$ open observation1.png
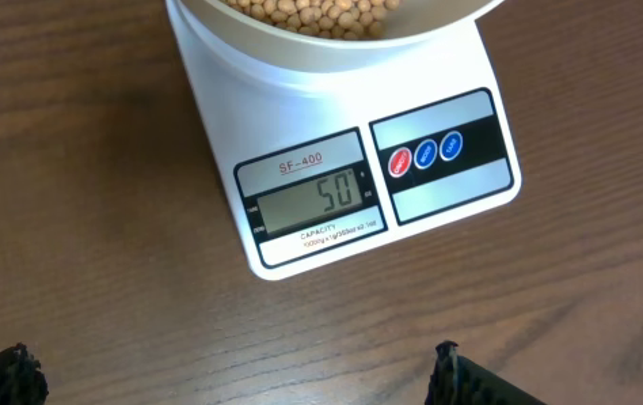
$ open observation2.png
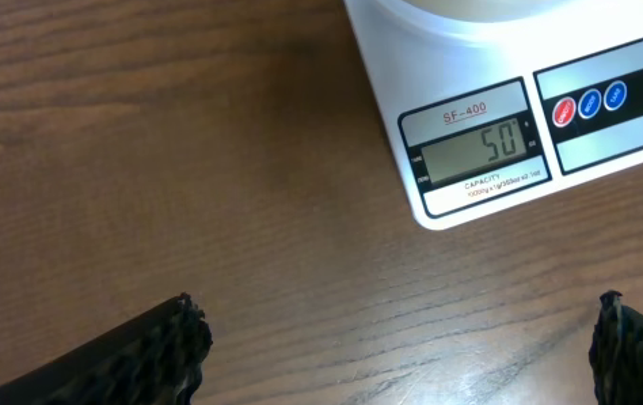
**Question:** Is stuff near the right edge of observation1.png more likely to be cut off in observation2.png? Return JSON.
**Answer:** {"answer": "yes"}

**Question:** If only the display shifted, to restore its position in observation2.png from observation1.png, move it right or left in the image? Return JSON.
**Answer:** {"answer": "right"}

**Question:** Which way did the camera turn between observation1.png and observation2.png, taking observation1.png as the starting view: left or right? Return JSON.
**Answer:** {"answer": "left"}

